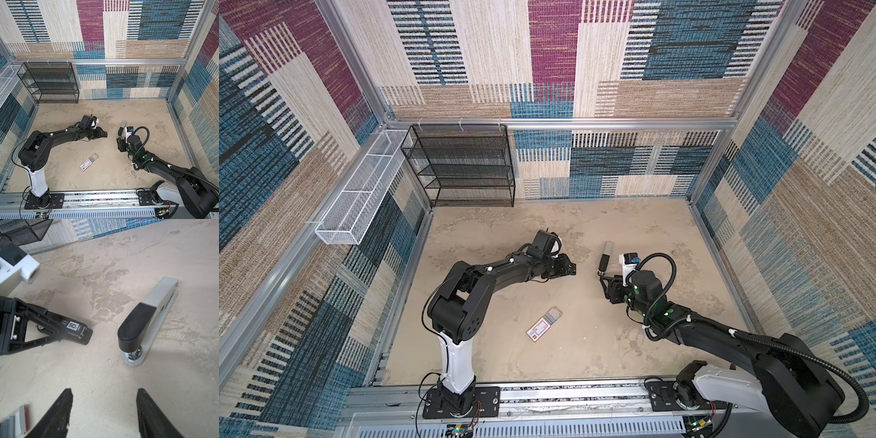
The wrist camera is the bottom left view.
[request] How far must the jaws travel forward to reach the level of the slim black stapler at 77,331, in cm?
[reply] Close to 13 centimetres.
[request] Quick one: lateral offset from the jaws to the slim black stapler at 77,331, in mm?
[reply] Roughly 45 millimetres to the left.
